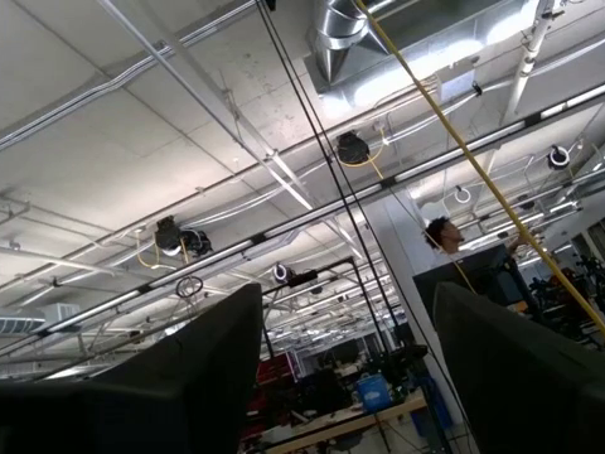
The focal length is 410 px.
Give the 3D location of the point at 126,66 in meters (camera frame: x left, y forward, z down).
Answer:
(1.046, 2.432, -0.956)

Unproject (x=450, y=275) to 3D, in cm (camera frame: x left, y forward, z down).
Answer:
(-89.9, 245.6, 29.5)

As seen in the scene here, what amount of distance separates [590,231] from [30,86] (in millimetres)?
6395

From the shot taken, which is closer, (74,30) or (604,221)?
(74,30)

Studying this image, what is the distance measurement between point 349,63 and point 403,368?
1.891 m

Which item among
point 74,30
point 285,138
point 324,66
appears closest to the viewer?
point 74,30

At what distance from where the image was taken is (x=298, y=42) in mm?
2605

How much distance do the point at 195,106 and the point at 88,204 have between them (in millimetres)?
1394

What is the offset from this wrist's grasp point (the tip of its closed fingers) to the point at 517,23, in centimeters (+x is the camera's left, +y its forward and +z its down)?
(-108.1, 193.6, -105.4)

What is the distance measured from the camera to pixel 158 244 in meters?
4.248

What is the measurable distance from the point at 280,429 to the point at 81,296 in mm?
3503

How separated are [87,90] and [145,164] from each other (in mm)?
912

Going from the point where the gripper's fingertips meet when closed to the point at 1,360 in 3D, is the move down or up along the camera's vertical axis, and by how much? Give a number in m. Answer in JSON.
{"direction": "down", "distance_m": 1.497}

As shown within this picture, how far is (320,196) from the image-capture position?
4.232 meters

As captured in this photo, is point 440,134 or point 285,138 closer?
point 285,138

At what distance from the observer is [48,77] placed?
7.630 ft

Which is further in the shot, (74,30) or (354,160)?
(354,160)

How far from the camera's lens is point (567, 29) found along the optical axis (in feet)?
10.405

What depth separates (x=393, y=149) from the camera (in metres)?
4.113

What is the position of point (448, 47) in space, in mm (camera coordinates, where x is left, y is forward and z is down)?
(-725, 2013, -893)

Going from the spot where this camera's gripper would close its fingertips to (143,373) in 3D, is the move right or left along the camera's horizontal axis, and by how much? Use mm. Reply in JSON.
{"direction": "left", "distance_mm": 36}

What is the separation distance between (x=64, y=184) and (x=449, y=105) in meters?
3.412

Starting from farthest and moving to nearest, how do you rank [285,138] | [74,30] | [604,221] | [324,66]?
[604,221] → [285,138] → [324,66] → [74,30]

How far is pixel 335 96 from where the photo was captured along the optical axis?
2.564 meters

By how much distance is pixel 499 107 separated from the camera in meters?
4.089

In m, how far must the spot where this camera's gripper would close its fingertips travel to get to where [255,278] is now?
4.934

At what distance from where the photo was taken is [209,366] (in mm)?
66
